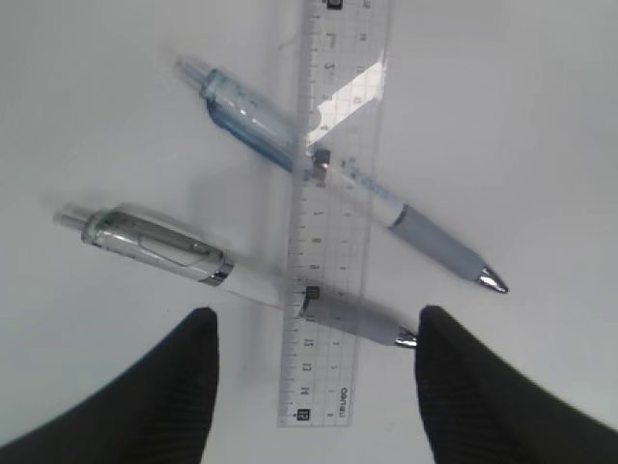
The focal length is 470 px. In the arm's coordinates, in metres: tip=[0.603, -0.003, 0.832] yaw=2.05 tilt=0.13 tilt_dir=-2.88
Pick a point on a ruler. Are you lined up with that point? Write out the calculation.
Ruler: at (344, 33)
Going straight down, the gripper lands at: (311, 262)
Error right in the image ~ 0.010 m
Error up in the image ~ 0.082 m
Image right, in the arm's axes = (cos(yaw), sin(yaw)) = (cos(2.05), sin(2.05)) = (-0.461, 0.887)
Image up, in the arm's axes = (-sin(yaw), cos(yaw)) = (-0.887, -0.461)
Move = error right * image right + error up * image up = 0.010 * (-0.461, 0.887) + 0.082 * (-0.887, -0.461) = (-0.077, -0.029) m
New position = tip + move = (0.603, -0.003) + (-0.077, -0.029) = (0.526, -0.032) m
Length of the move = sqrt((-0.077)**2 + (-0.029)**2) = 0.082 m
Lined up (within 0.02 m)? 0.082 >= 0.02, so no
